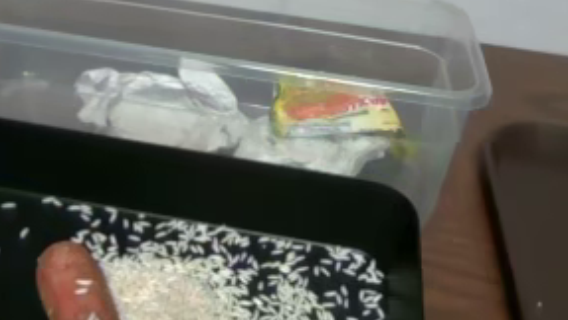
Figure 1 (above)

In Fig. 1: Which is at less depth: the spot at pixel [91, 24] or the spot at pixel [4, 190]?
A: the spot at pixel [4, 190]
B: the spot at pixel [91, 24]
A: the spot at pixel [4, 190]
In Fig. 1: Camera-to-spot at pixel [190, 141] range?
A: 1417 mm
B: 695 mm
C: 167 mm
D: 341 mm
D: 341 mm
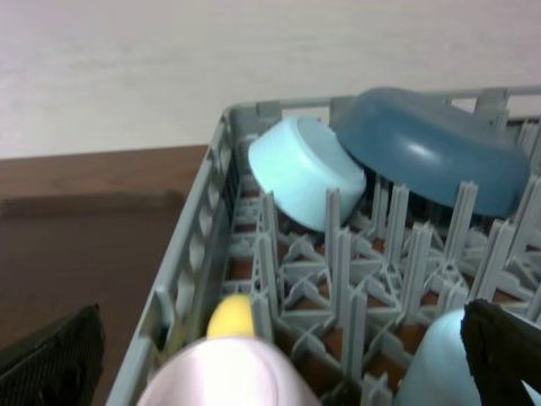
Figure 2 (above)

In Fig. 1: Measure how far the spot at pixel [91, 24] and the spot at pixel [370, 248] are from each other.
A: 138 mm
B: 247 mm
B: 247 mm
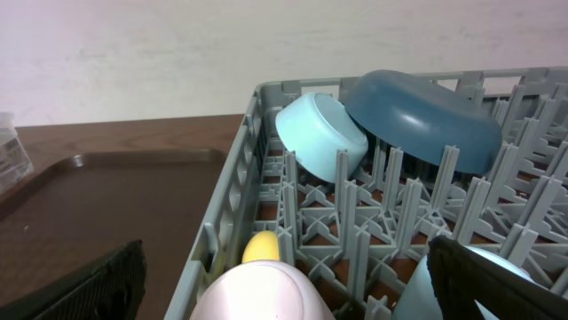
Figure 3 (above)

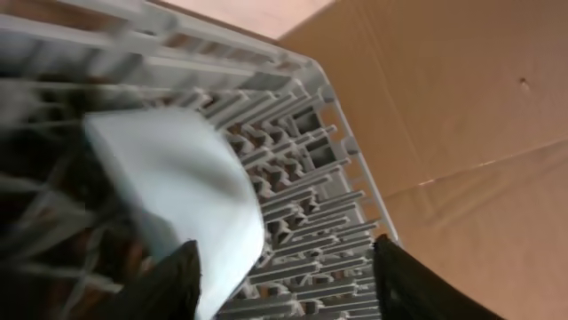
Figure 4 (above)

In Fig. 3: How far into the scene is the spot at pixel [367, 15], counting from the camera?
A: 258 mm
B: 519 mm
B: 519 mm
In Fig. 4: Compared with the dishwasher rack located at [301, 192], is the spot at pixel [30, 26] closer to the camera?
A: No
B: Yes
B: Yes
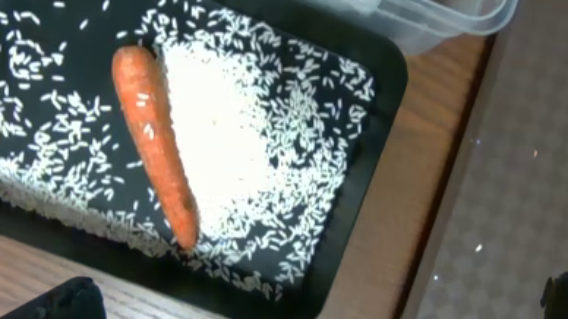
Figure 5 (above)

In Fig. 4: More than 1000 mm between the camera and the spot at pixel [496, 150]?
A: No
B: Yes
A: No
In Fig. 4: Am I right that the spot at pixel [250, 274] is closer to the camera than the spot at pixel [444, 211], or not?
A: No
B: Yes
B: Yes
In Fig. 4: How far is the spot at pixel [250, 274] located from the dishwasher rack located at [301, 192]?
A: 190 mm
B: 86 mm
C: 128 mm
C: 128 mm
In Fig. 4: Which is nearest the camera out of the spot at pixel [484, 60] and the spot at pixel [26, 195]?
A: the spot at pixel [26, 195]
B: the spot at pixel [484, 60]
A: the spot at pixel [26, 195]
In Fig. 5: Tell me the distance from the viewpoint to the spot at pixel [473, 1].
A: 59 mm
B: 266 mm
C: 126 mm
B: 266 mm
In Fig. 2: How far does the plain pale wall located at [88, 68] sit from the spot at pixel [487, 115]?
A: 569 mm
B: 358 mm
A: 569 mm
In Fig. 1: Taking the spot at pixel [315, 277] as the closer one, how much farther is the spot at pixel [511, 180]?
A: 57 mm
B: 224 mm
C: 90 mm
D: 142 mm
C: 90 mm
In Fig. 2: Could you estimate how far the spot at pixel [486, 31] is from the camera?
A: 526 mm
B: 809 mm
A: 526 mm
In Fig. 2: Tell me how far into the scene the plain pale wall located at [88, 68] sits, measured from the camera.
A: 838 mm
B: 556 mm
B: 556 mm
